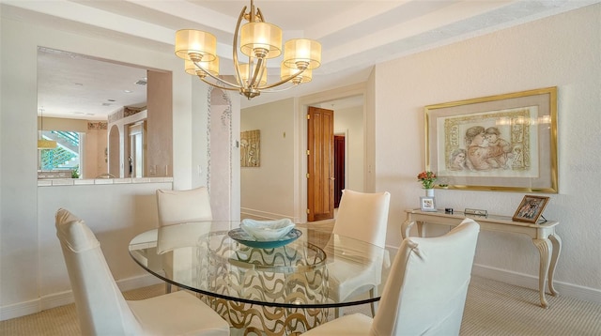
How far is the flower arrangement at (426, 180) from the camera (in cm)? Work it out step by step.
Opposite edges: (416, 177), (436, 177)
Actual size ≈ 21.3 cm
Apparent size = 436 − 416 = 20 px
Focal length ≈ 310 px
Depth = focal length × actual size ÷ apparent size = 310 × 21.3 ÷ 20 = 330.1 cm
